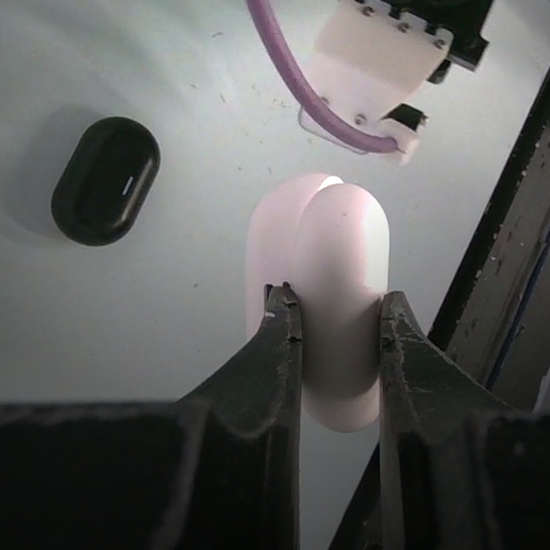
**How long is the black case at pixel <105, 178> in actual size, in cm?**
6.7

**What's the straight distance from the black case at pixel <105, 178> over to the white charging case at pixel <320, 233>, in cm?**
18.5

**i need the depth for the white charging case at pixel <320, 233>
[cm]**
13.4

